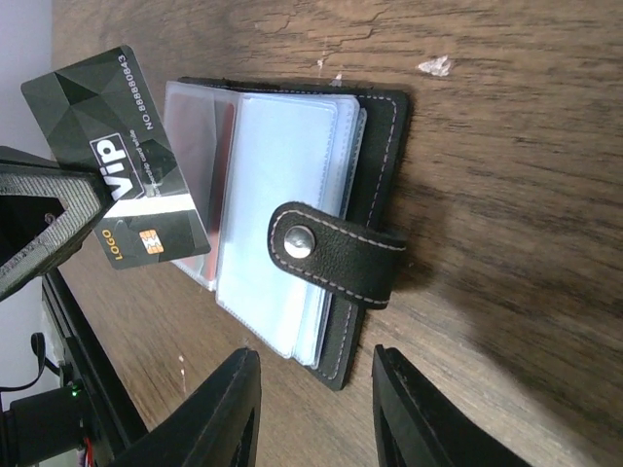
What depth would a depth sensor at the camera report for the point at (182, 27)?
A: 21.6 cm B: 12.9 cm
A: 21.6 cm
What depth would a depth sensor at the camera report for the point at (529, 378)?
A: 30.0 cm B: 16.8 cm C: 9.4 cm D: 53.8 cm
C: 9.4 cm
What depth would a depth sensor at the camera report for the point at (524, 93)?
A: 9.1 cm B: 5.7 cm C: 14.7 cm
A: 9.1 cm
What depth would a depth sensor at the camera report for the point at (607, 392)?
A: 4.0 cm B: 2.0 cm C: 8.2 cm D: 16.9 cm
C: 8.2 cm
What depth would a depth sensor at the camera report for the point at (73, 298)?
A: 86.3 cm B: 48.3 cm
B: 48.3 cm
